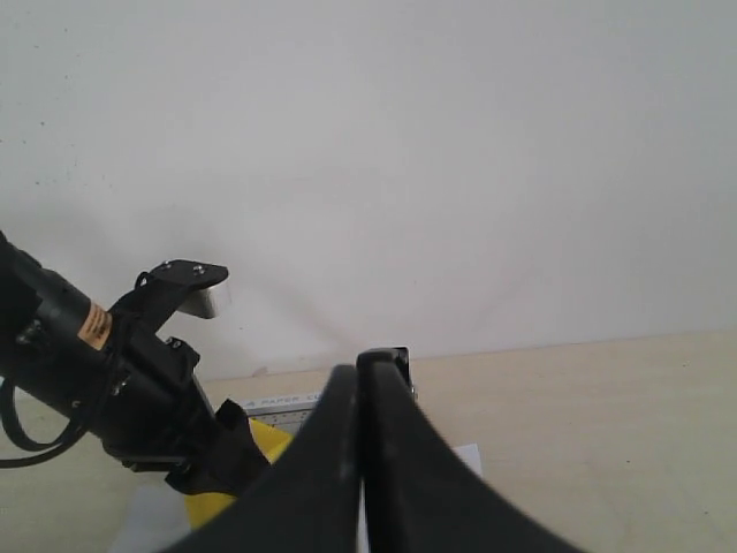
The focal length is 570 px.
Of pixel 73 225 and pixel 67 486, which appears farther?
pixel 73 225

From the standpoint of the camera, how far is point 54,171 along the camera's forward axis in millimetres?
652

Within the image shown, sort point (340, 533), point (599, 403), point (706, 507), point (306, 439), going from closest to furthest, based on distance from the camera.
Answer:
point (340, 533), point (306, 439), point (706, 507), point (599, 403)

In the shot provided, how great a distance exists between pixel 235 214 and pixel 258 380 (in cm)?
20.8

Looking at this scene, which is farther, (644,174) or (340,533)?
(644,174)

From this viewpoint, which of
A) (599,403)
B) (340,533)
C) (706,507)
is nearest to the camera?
(340,533)

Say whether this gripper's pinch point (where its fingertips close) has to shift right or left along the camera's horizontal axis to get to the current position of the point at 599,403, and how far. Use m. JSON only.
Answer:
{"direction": "right", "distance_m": 0.223}

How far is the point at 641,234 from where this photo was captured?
2.046 feet

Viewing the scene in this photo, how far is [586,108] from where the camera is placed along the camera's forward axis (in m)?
0.587

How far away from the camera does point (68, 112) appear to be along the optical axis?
2.066 ft

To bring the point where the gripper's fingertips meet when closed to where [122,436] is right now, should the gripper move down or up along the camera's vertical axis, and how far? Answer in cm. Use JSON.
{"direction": "down", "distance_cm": 7.1}

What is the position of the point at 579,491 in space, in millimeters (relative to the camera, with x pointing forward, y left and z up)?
(442, -164, -184)

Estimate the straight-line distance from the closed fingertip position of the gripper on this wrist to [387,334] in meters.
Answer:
0.570

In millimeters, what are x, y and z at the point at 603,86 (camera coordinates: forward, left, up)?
(579, -240, 167)

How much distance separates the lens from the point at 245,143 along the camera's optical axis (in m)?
0.625

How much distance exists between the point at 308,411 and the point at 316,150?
10.84 inches

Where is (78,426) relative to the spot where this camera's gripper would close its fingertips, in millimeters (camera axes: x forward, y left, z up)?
(174, 148, -58)

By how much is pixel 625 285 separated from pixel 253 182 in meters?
0.434

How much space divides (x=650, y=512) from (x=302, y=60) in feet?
1.659

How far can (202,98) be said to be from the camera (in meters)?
0.613

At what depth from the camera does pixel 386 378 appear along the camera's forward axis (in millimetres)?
108

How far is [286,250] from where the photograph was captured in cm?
66.1

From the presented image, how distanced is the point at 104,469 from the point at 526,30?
1.986 ft

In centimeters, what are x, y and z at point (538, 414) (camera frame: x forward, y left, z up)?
(54.6, -16.4, -15.5)

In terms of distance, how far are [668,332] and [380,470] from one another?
67.3 centimetres

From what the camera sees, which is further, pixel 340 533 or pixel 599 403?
pixel 599 403

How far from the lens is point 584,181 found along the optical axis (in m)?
0.610
